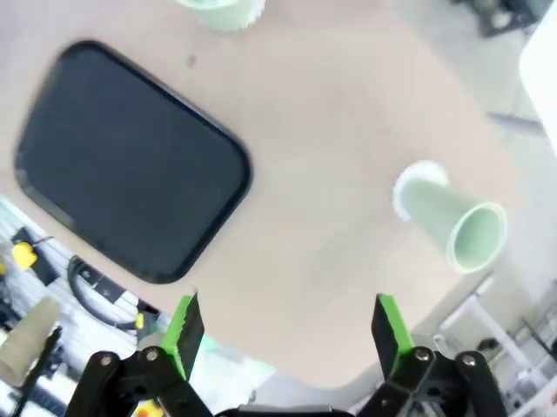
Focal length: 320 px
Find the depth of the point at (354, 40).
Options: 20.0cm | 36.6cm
36.6cm
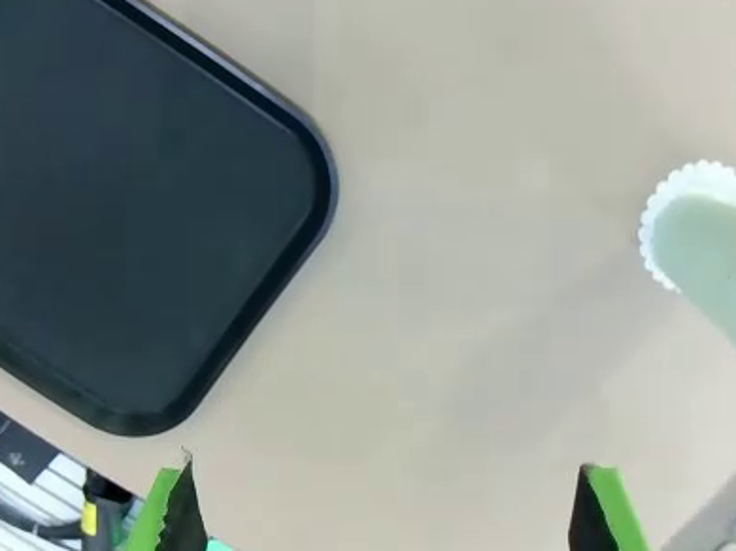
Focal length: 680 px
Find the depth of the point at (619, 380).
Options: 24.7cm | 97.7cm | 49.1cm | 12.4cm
49.1cm
